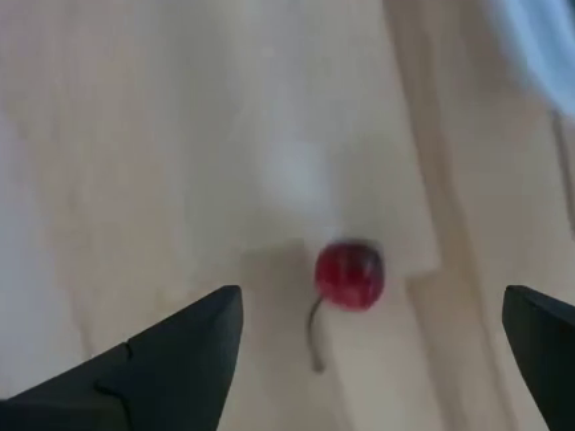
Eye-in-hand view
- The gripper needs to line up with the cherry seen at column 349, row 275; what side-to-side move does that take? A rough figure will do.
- left by 1 cm
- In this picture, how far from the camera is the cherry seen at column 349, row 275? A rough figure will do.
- around 13 cm
